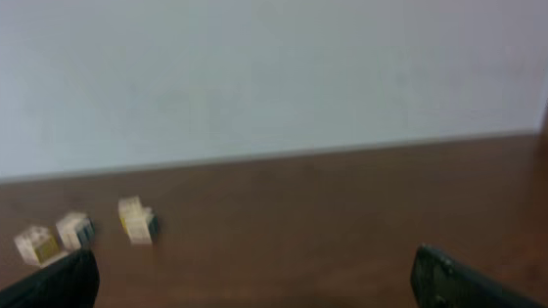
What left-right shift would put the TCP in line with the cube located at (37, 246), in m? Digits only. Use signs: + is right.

-0.267

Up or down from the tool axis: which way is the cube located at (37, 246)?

down

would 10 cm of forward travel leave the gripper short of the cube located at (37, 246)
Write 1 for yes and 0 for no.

1

